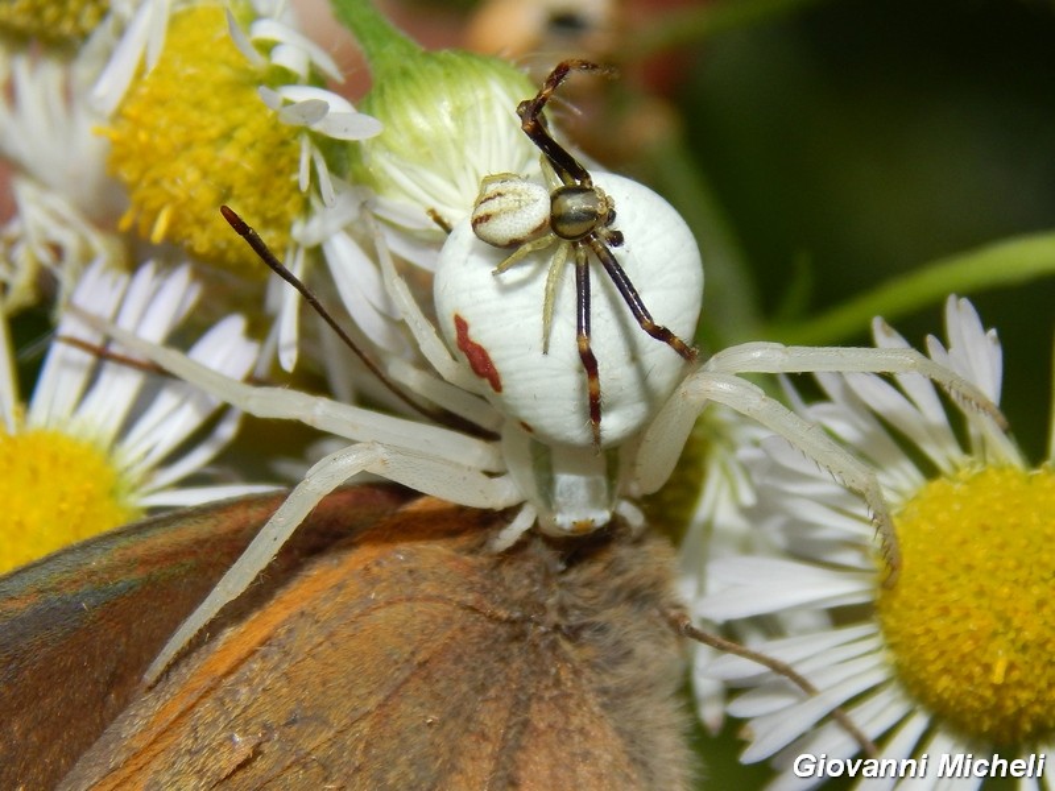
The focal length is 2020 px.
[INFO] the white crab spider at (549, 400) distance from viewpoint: 47 millimetres
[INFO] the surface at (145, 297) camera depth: 56 millimetres
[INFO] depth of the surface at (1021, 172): 68 millimetres
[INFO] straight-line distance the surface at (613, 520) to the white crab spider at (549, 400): 5 millimetres
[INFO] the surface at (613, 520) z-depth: 51 millimetres
